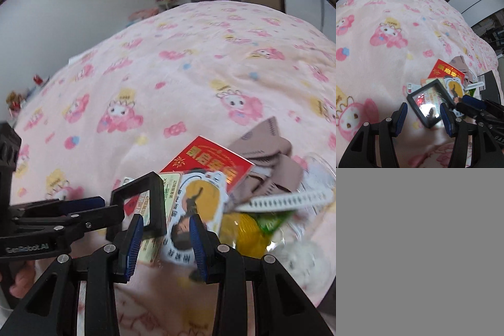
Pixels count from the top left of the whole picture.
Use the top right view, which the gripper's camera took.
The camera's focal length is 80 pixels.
pixel (450, 25) camera depth - 291 millimetres
camera range to the blanket at (365, 51) - 101 millimetres
depth to the black case at (430, 103) - 139 millimetres
the blanket at (365, 51) ↔ the black case at (430, 103) distance - 146 millimetres
pixel (361, 69) ↔ pixel (385, 35) distance - 79 millimetres
